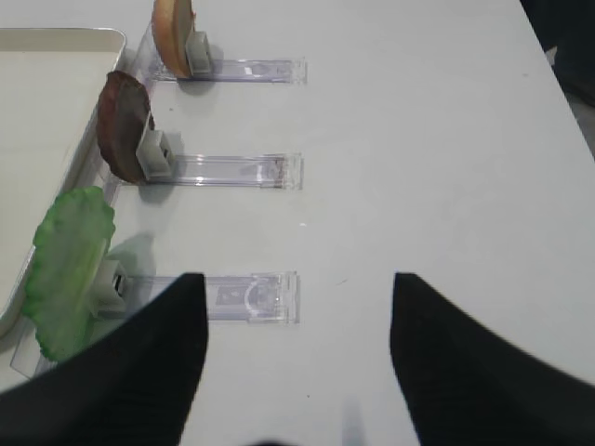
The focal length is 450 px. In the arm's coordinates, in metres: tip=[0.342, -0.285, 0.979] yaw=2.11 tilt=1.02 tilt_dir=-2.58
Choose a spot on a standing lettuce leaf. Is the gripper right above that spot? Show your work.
Standing lettuce leaf: pixel (70, 264)
Going straight down, the gripper lands at: (306, 444)
Gap right in the image ≈ -0.143 m
Gap up in the image ≈ 0.088 m
Image right, in the arm's axes = (cos(yaw), sin(yaw)) = (cos(2.11), sin(2.11)) = (-0.513, 0.858)
Image up, in the arm's axes = (-sin(yaw), cos(yaw)) = (-0.858, -0.513)
Move = gap right * image right + gap up * image up = -0.143 * (-0.513, 0.858) + 0.088 * (-0.858, -0.513) = (-0.002, -0.168) m
Target = tip + move = (0.342, -0.285) + (-0.002, -0.168) = (0.340, -0.453) m
Length of the move = sqrt((-0.002)^2 + (-0.168)^2) = 0.168 m
Lined up (within 0.02 m)? 0.168 >= 0.02, so no
